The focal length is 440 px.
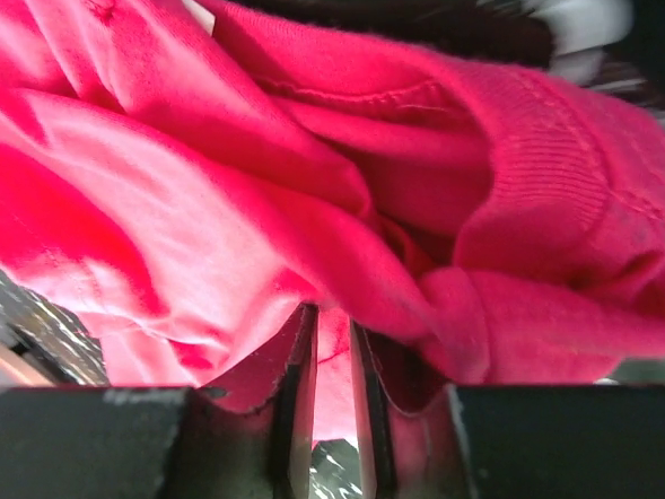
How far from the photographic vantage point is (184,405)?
0.033 m

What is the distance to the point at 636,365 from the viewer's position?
11.8cm

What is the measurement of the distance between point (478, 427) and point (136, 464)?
0.024 metres

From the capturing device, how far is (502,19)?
0.271 feet

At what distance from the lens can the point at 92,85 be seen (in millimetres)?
129

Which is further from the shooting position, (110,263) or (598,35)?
(110,263)

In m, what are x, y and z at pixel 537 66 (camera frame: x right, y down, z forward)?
(0.040, -0.036, 0.085)

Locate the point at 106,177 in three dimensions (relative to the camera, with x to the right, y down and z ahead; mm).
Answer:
(-74, -23, 145)

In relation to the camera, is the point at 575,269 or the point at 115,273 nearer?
the point at 575,269

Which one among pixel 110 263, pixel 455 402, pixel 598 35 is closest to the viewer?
pixel 455 402

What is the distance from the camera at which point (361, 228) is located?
108mm

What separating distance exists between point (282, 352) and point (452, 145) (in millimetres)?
58

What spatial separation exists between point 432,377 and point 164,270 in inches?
4.61

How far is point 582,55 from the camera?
8.0cm

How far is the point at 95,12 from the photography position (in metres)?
0.109

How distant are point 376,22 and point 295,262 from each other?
59 mm

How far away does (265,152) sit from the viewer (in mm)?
113

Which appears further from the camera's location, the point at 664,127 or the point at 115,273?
the point at 115,273

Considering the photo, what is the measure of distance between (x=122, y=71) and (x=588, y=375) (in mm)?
139

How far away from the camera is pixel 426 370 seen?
0.084 m

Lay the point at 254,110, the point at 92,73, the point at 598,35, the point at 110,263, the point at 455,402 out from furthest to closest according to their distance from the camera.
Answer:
1. the point at 110,263
2. the point at 92,73
3. the point at 254,110
4. the point at 598,35
5. the point at 455,402

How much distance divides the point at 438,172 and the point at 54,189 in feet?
0.460

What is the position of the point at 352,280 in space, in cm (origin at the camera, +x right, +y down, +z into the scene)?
(0.5, 0.8, 10.9)
